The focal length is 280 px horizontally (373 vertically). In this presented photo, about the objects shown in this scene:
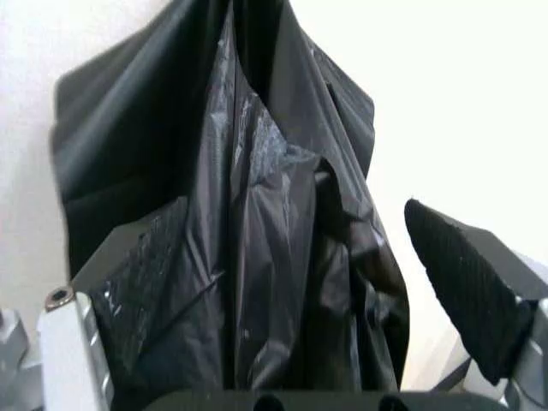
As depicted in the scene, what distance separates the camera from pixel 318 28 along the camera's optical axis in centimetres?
27.7

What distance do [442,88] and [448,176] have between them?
0.139 metres

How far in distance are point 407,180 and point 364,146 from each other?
22.4 cm

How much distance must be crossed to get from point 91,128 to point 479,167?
63.7cm

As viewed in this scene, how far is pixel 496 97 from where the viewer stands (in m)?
0.497

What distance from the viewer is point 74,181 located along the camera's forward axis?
6.44 inches

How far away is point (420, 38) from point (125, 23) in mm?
343

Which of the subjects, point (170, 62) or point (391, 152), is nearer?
point (170, 62)

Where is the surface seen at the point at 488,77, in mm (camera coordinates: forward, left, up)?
(465, -364, 166)

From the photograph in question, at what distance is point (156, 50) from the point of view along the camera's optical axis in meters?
0.174

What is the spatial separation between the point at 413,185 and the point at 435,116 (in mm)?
85

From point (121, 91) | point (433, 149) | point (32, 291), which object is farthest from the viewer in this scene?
point (433, 149)

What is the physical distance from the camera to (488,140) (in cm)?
52.8

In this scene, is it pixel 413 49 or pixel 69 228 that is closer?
pixel 69 228

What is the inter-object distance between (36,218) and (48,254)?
24 millimetres

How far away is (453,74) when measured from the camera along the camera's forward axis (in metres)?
0.415

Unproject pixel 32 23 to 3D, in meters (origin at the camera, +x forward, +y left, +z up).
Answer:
(0.173, 0.151, 0.087)

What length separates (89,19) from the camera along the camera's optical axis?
0.186 meters

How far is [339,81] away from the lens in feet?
0.831

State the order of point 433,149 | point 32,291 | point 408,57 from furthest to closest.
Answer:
point 433,149, point 408,57, point 32,291

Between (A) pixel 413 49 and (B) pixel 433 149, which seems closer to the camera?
(A) pixel 413 49

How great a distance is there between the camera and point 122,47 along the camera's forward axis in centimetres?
18.3

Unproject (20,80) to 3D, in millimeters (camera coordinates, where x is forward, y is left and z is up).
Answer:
(178, 163, 62)
